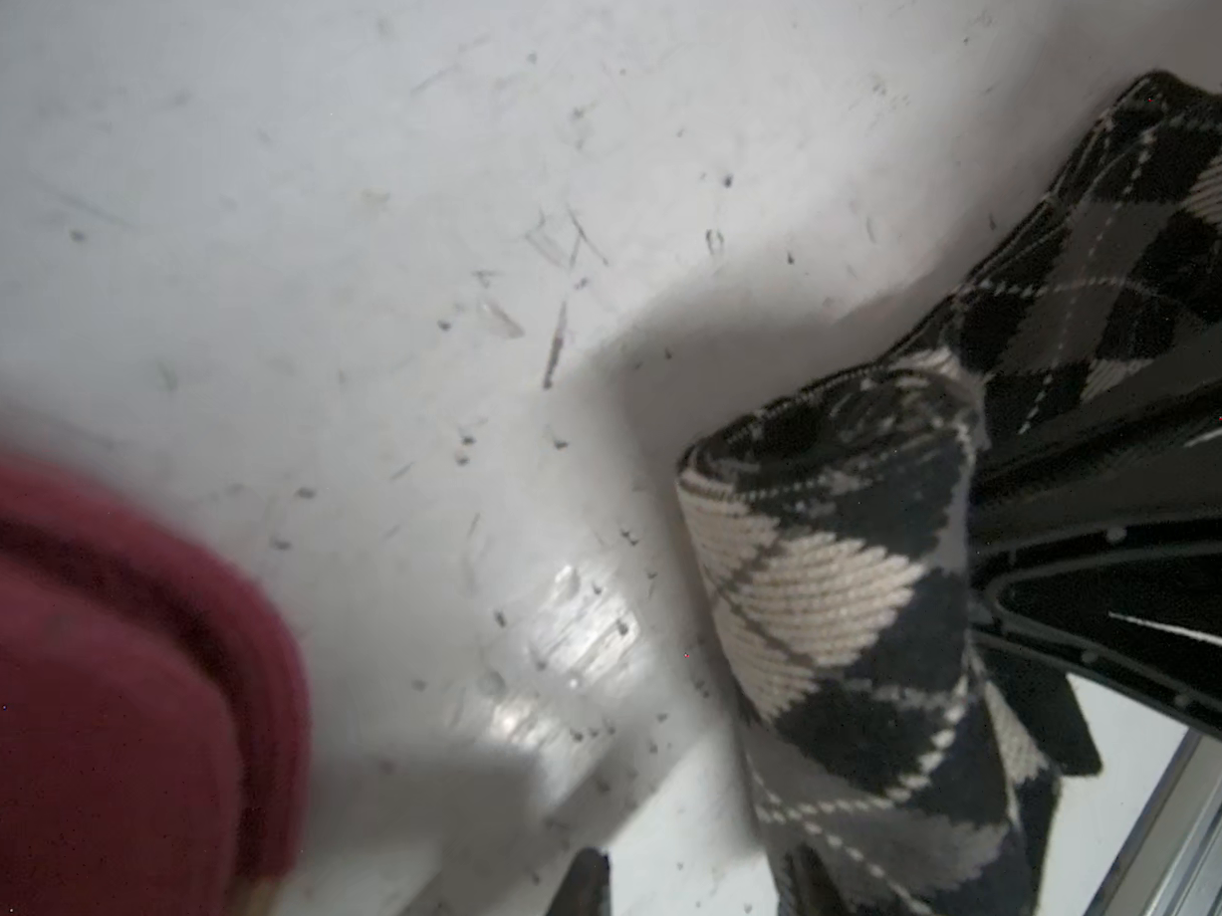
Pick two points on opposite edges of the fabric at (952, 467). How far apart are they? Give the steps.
Real size ~ 15.9 cm
Edge pixels: (788, 850), (1106, 110)
Apparent size = sqrt((1106 - 788)**2 + (850 - 110)**2) = 805 px
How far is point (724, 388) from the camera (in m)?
0.11
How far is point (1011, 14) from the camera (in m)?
0.14
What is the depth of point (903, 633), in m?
0.08
